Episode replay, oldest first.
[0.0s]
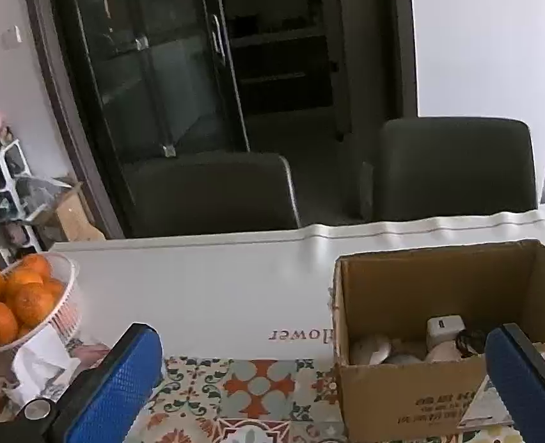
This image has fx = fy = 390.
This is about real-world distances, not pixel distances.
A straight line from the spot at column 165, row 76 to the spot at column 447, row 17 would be 1172 mm long.
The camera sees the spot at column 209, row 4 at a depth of 1370 mm.
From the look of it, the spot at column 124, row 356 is 97 mm from the camera.
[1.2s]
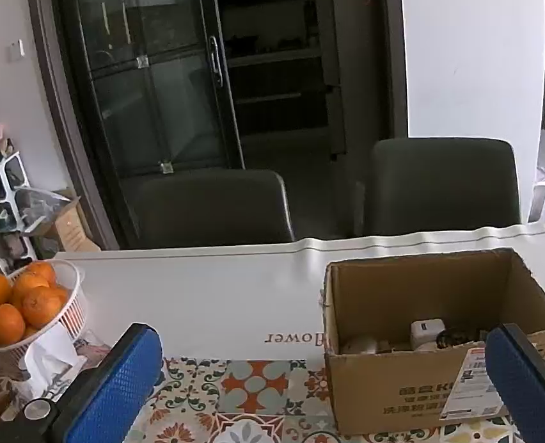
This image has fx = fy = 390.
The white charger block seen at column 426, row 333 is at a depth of 463 mm.
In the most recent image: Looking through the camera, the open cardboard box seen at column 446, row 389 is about 345 mm away.
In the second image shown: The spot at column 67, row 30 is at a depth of 1509 mm.
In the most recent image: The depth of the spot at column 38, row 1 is 1353 mm.
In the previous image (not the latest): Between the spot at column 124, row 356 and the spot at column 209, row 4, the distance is 1565 mm.
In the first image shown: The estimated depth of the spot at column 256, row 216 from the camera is 799 mm.
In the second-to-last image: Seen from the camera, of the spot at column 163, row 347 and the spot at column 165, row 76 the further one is the spot at column 165, row 76.
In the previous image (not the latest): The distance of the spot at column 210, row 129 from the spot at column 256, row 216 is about 1028 mm.
